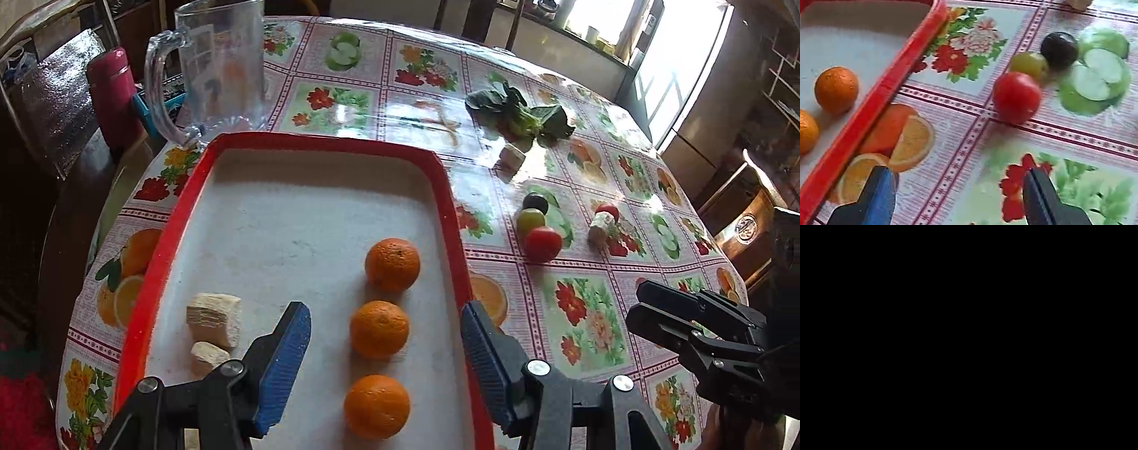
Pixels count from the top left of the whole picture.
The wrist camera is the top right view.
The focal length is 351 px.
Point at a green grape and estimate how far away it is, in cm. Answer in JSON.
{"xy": [1029, 64], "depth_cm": 22.7}
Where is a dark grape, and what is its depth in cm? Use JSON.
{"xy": [1059, 50], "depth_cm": 23.4}
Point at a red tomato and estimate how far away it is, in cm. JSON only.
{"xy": [1017, 96], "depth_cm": 20.7}
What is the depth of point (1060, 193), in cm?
18.3
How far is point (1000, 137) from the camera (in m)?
0.219
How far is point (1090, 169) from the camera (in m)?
0.187
